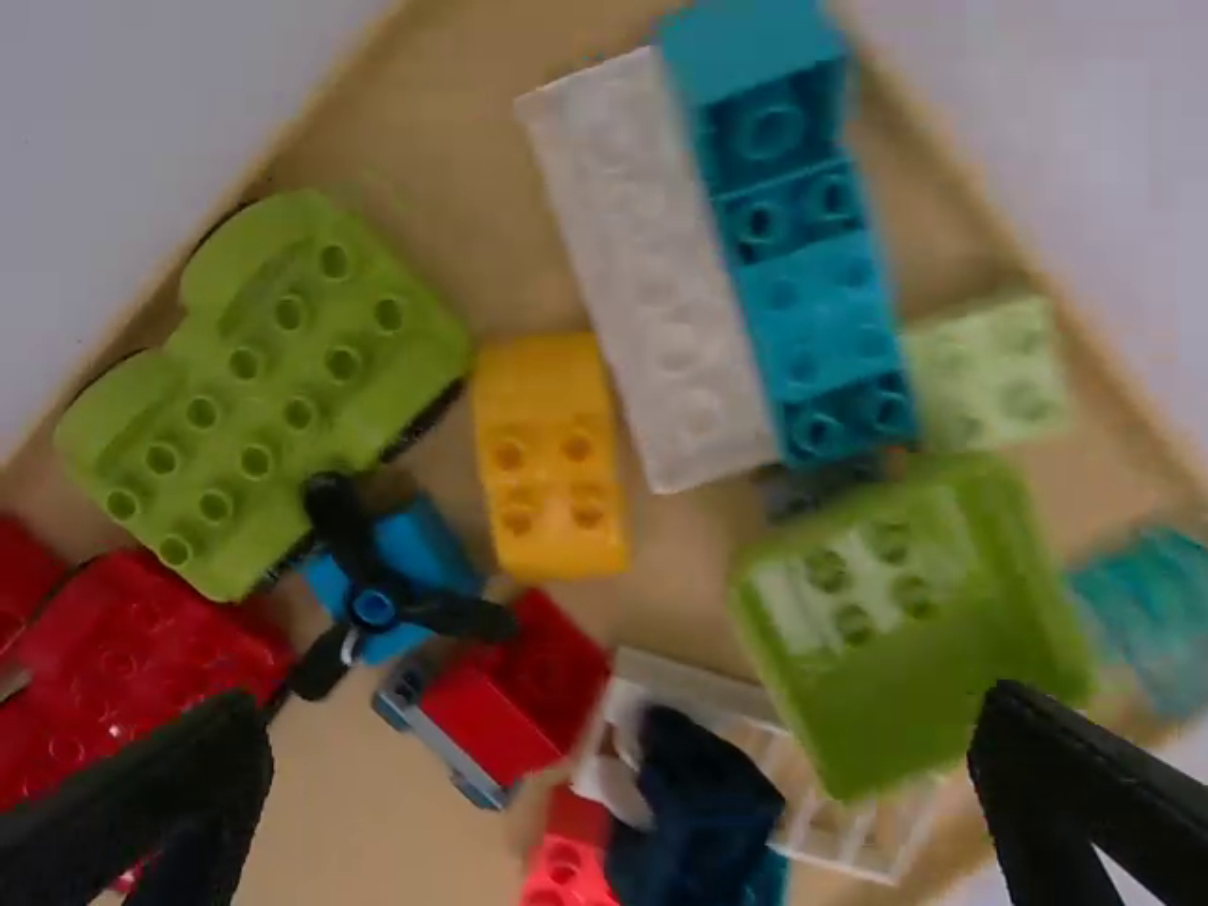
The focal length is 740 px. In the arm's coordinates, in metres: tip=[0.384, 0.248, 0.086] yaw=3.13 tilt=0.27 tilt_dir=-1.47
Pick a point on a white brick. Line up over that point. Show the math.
White brick: pixel (652, 265)
Going straight down, the gripper lands at: (633, 532)
Offset right in the picture ≈ 0.004 m
Offset up in the picture ≈ 0.064 m
Picture right, in the arm's axes = (cos(yaw), sin(yaw)) = (cos(3.13), sin(3.13)) = (-1.000, 0.012)
Picture up, in the arm's axes = (-sin(yaw), cos(yaw)) = (-0.012, -1.000)
Move = offset right × picture right + offset up × picture up = 0.004 × (-1.000, 0.012) + 0.064 × (-0.012, -1.000) = (-0.005, -0.064) m
Goal = tip + move = (0.384, 0.248) + (-0.005, -0.064) = (0.379, 0.184) m
Length of the move = √((-0.005)² + (-0.064)²) = 0.064 m
Lined up before moving (within 0.02 m)? 0.064 ≥ 0.02, so no
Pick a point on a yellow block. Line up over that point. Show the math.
Yellow block: pixel (548, 455)
Going straight down, the gripper lands at: (633, 532)
Offset right in the picture ≈ -0.020 m
Offset up in the picture ≈ 0.020 m
Picture right, in the arm's axes = (cos(yaw), sin(yaw)) = (cos(3.13), sin(3.13)) = (-1.000, 0.012)
Picture up, in the arm's axes = (-sin(yaw), cos(yaw)) = (-0.012, -1.000)
Move = offset right × picture right + offset up × picture up = -0.020 × (-1.000, 0.012) + 0.020 × (-0.012, -1.000) = (0.020, -0.020) m
Goal = tip + move = (0.384, 0.248) + (0.020, -0.020) = (0.404, 0.228) m
Length of the move = √(0.020² + (-0.020)²) = 0.028 m
Lined up before moving (within 0.02 m)? 0.028 ≥ 0.02, so no
